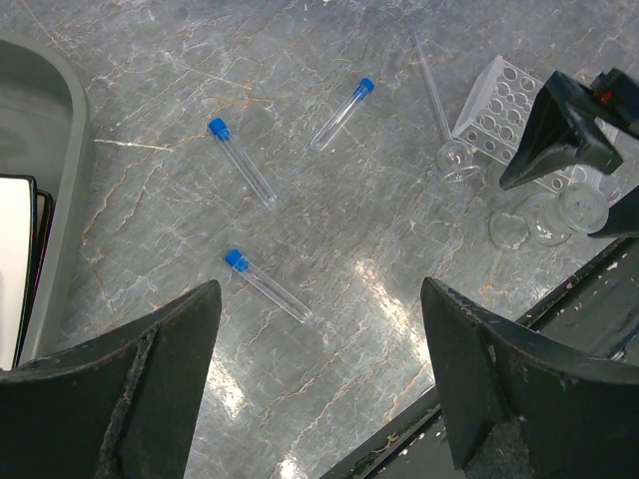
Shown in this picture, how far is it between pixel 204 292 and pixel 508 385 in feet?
0.304

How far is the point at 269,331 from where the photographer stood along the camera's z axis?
317mm

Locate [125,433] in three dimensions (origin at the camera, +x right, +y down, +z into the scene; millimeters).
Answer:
(-40, 39, 78)

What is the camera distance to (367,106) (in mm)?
364

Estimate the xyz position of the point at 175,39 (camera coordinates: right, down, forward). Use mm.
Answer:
(-135, -181, 348)

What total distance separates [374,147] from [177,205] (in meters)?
0.181

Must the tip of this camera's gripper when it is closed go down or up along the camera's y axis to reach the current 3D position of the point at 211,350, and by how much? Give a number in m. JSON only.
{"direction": "down", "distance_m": 0.020}

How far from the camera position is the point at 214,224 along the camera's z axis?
0.326 meters

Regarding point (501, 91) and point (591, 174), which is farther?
point (591, 174)

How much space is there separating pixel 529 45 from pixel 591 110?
0.231 m

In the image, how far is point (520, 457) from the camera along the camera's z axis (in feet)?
0.249

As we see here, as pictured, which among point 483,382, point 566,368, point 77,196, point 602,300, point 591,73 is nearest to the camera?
point 566,368

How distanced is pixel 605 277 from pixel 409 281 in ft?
0.640

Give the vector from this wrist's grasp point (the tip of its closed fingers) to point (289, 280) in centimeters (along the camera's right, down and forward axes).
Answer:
(-2.8, 1.5, 17.7)

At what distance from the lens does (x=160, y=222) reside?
0.320 meters

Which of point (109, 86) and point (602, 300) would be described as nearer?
point (109, 86)

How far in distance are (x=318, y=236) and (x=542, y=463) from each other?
0.274 metres

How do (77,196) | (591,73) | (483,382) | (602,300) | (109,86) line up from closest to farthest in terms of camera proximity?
(483,382) → (77,196) → (109,86) → (602,300) → (591,73)

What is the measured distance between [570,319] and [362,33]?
1.093 ft

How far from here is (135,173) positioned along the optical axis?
0.324 metres

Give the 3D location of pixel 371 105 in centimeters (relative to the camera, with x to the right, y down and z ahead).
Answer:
(4.4, -12.7, 36.5)

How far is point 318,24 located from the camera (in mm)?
372

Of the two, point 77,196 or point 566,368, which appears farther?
point 77,196

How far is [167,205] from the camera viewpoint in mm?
323

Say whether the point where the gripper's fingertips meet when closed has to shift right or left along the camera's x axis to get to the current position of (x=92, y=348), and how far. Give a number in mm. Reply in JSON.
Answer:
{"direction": "left", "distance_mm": 49}

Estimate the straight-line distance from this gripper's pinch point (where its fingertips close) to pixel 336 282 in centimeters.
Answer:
18.4

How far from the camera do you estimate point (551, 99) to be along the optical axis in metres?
0.251
